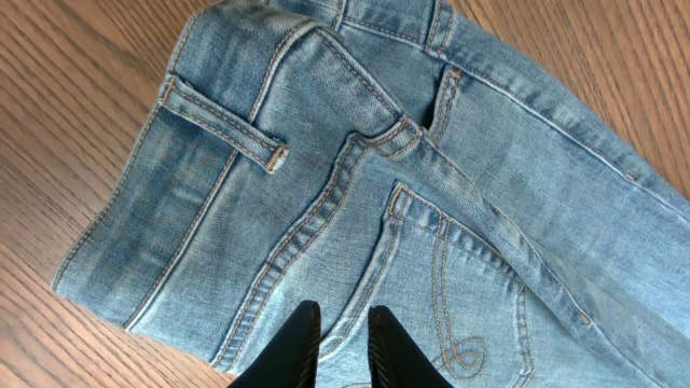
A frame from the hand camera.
how far till the fingertips are even with the denim
I need it in cm. No need to be exact. 10 cm.
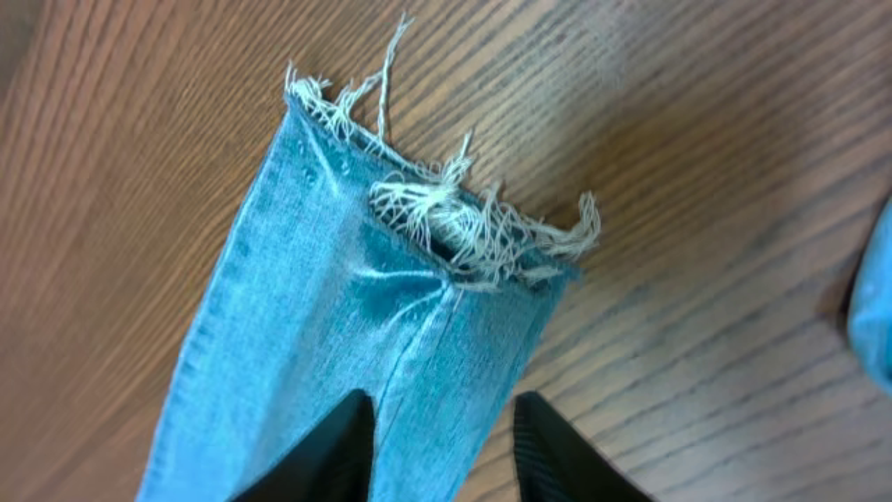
how far till the fingertips are even with the denim @ [339, 313]
I need it in cm. No need to be exact. 10 cm.
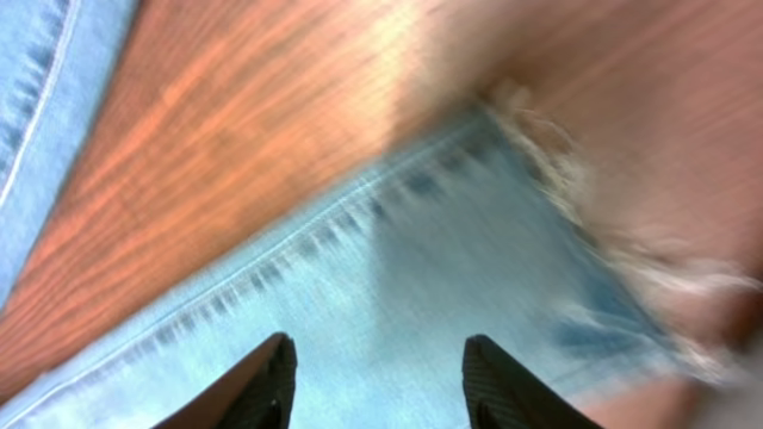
how far till the fingertips are even with the denim @ [62, 35]
I need it in cm. No need to be exact. 9 cm.
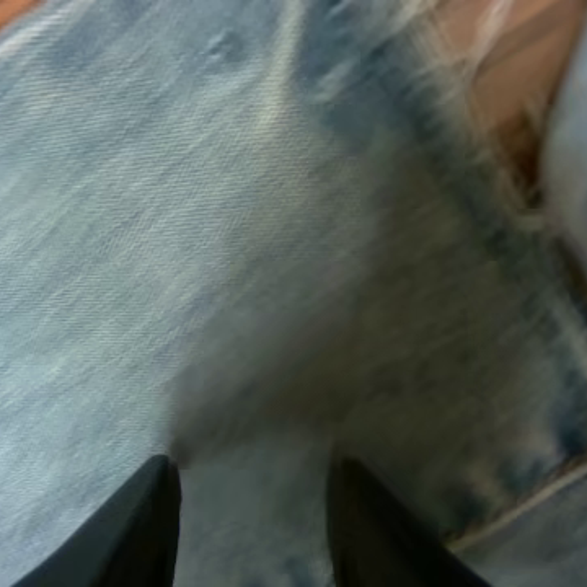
how far till the fingertips are even with the denim @ [163, 245]
I need it in cm. No need to be exact. 2 cm.
